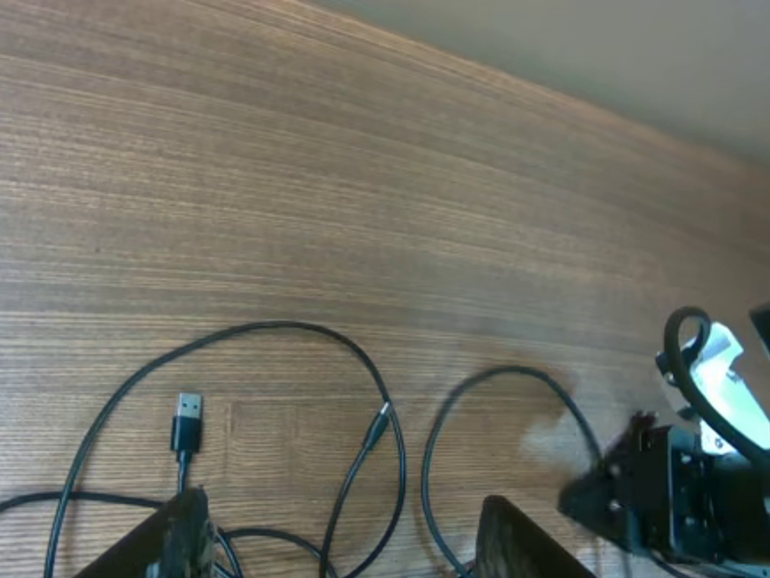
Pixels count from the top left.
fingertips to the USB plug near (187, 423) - 21cm
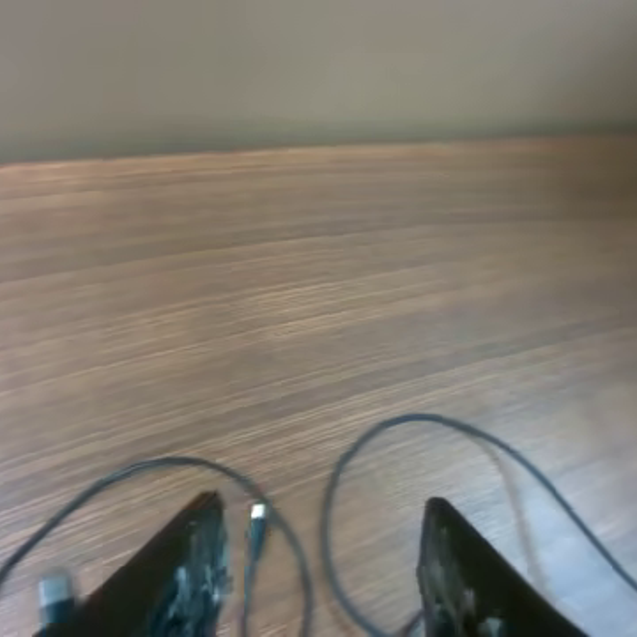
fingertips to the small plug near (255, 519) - 26cm
